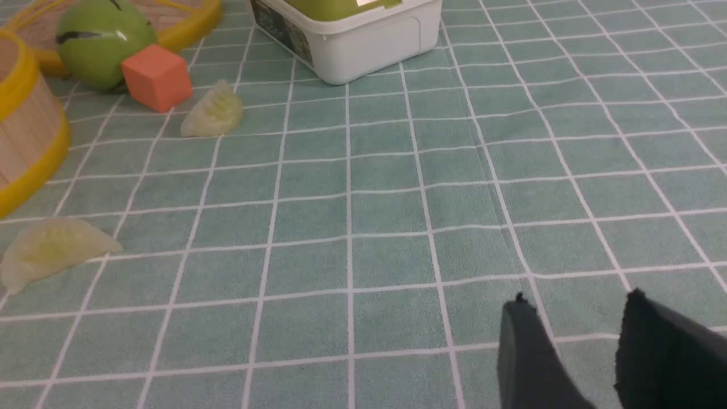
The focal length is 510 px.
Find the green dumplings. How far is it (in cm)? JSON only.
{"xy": [51, 250], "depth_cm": 29.0}
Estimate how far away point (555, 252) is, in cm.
28.4
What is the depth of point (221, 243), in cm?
30.5
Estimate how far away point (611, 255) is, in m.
0.28
